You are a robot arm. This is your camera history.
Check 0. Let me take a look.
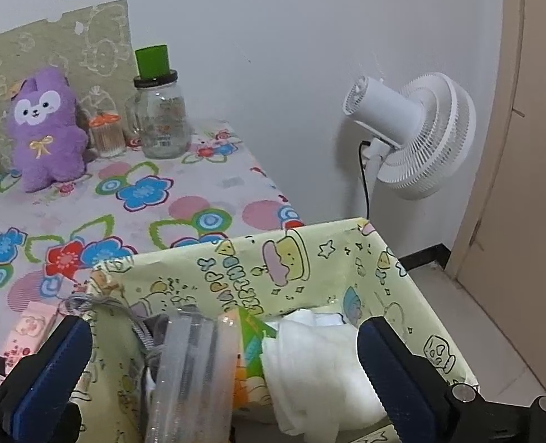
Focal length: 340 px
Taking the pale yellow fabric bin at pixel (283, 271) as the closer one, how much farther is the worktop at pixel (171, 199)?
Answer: 202 mm
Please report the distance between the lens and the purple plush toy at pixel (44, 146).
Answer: 455 mm
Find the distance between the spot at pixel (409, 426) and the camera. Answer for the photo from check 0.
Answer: 72 mm
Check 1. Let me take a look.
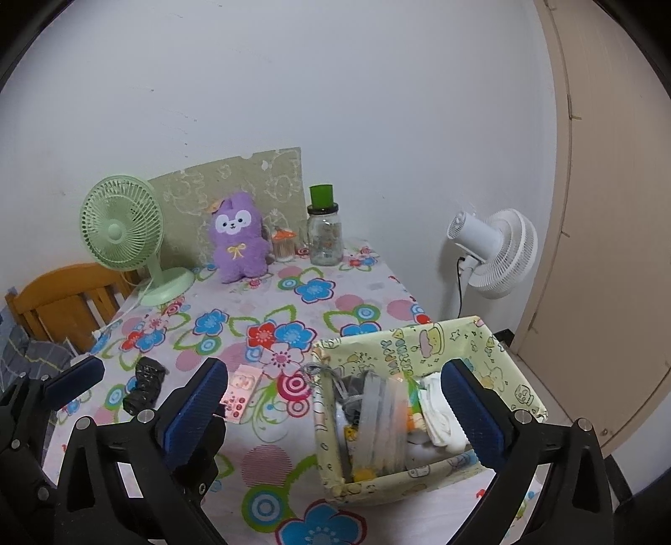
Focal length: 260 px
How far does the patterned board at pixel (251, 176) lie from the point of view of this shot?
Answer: 601 mm
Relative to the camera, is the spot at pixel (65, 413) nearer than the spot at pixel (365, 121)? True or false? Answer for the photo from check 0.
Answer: true
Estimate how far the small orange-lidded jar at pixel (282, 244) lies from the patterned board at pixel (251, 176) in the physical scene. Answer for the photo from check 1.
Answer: 203 mm
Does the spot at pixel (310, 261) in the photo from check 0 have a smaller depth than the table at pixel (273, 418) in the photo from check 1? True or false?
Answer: true
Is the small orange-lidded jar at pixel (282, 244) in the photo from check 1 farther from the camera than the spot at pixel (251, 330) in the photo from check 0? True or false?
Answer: true
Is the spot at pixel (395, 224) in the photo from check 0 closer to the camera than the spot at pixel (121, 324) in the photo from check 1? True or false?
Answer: false
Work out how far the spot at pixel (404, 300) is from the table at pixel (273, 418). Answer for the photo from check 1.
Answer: 314 mm
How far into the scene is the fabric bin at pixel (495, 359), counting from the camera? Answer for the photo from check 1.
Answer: 224 mm
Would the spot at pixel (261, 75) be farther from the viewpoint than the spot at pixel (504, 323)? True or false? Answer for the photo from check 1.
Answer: false
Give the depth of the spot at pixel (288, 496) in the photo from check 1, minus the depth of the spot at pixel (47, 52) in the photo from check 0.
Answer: -281 mm
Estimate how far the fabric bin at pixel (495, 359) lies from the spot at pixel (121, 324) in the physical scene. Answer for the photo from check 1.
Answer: 707 mm
